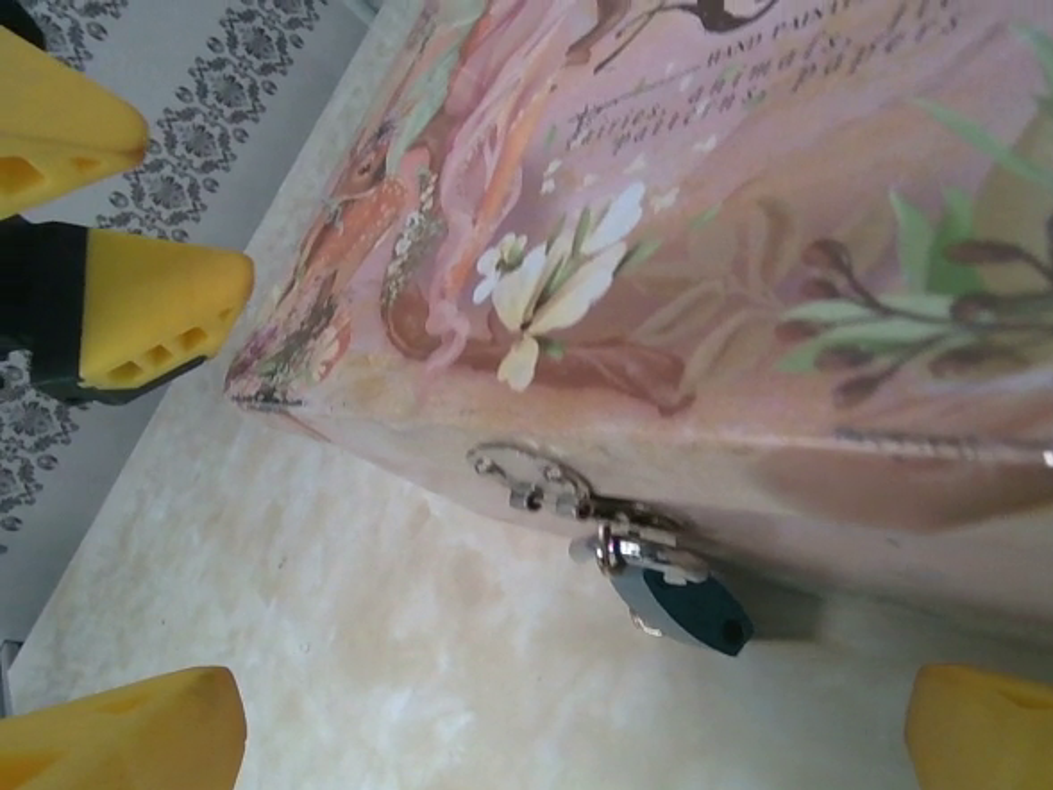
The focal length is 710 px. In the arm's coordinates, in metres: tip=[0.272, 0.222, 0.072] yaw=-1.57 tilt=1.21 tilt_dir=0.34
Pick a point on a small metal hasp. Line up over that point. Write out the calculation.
Small metal hasp: at (537, 479)
Spot straight below the gripper: (795, 770)
Gap right in the image ≈ -0.004 m
Gap up in the image ≈ 0.034 m
Image right, in the arm's axes = (cos(yaw), sin(yaw)) = (cos(-1.57), sin(-1.57)) = (0.001, -1.000)
Image up, in the arm's axes = (-sin(yaw), cos(yaw)) = (1.000, 0.001)
Move = gap right * image right + gap up * image up = -0.004 * (0.001, -1.000) + 0.034 * (1.000, 0.001) = (0.034, 0.004) m
Goal = tip + move = (0.272, 0.222) + (0.034, 0.004) = (0.306, 0.226) m
Distance to move = sqrt(0.034^2 + 0.004^2) = 0.034 m
Lined up already (within 0.02 m)? 0.034 >= 0.02, so no
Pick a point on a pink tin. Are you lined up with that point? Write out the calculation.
Pink tin: at (769, 215)
Spot straight below the gripper: (795, 770)
Gap right in the image ≈ 0.048 m, after correcting for the viewing angle (in raw pixels, the point is left of the landing spot)
Gap up in the image ≈ 0.037 m
Image right, in the arm's axes = (cos(yaw), sin(yaw)) = (cos(-1.57), sin(-1.57)) = (0.001, -1.000)
Image up, in the arm's axes = (-sin(yaw), cos(yaw)) = (1.000, 0.001)
Move = gap right * image right + gap up * image up = 0.048 * (0.001, -1.000) + 0.037 * (1.000, 0.001) = (0.037, -0.048) m
Goal = tip + move = (0.272, 0.222) + (0.037, -0.048) = (0.309, 0.174) m
Distance to move = sqrt(0.037^2 + (-0.048)^2) = 0.061 m
Lined up (within 0.02 m)? 0.061 >= 0.02, so no
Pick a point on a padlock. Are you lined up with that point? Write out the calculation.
Padlock: at (680, 603)
Spot straight below the gripper: (795, 770)
Gap right in the image ≈ -0.002 m
Gap up in the image ≈ 0.023 m
Image right, in the arm's axes = (cos(yaw), sin(yaw)) = (cos(-1.57), sin(-1.57)) = (0.001, -1.000)
Image up, in the arm's axes = (-sin(yaw), cos(yaw)) = (1.000, 0.001)
Move = gap right * image right + gap up * image up = -0.002 * (0.001, -1.000) + 0.023 * (1.000, 0.001) = (0.023, 0.002) m
Goal = tip + move = (0.272, 0.222) + (0.023, 0.002) = (0.295, 0.224) m
Distance to move = sqrt(0.023^2 + 0.002^2) = 0.023 m
Lined up (within 0.02 m)? 0.023 >= 0.02, so no
